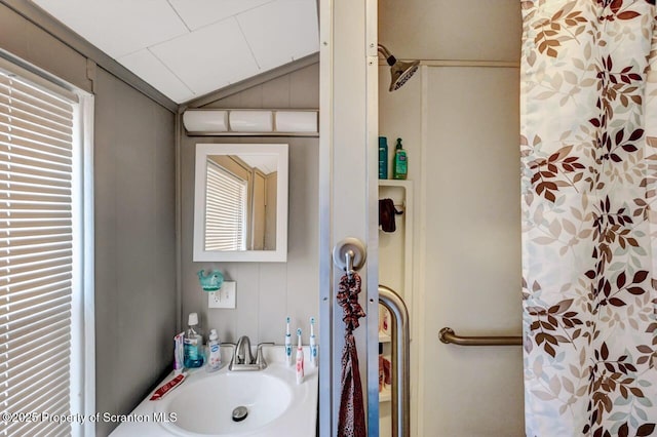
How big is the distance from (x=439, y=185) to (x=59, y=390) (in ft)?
4.58

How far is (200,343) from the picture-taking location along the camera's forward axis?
4.14 feet

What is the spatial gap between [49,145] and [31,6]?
0.34 meters

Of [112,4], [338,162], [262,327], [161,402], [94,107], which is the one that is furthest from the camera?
[262,327]

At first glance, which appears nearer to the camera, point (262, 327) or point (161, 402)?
point (161, 402)

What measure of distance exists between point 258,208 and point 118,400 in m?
0.87

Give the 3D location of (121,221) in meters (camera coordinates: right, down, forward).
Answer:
(-0.75, 0.01, 0.97)

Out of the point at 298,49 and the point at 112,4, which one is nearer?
the point at 112,4

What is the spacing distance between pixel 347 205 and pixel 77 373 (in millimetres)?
996

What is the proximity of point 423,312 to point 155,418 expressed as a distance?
3.43ft

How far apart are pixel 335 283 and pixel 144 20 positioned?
0.95 m

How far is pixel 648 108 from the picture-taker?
1.76ft

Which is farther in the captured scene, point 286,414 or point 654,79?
point 286,414

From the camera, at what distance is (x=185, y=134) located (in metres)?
1.31

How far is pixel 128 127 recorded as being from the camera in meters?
1.01

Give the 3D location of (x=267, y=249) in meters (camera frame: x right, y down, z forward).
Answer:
(-0.29, 0.15, 1.27)

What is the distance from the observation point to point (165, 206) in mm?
1236

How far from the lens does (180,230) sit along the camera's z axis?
1.32 metres

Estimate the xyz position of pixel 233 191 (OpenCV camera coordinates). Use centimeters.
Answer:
(-46, -13, 128)

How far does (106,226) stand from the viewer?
0.90 meters

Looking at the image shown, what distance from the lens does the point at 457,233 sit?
1.02 meters

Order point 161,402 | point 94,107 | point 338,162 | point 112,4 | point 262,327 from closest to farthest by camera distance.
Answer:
point 338,162 → point 112,4 → point 94,107 → point 161,402 → point 262,327

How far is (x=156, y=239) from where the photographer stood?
117 centimetres
